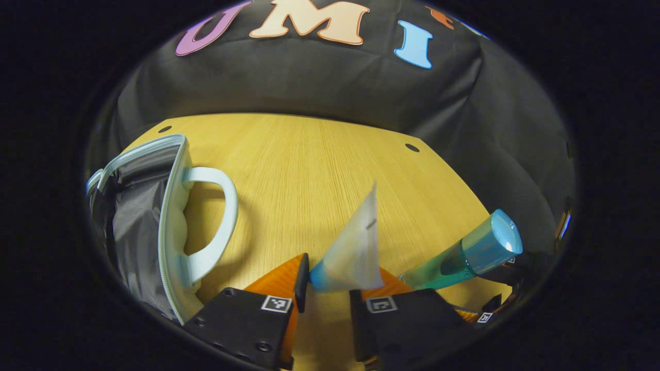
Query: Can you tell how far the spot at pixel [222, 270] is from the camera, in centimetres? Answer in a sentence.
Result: I'd estimate 12 cm.
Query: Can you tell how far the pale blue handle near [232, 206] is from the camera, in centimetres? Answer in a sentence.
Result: I'd estimate 13 cm.
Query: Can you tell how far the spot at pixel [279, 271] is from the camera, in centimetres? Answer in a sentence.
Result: I'd estimate 10 cm.
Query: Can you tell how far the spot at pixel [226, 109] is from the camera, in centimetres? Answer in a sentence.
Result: I'd estimate 43 cm.
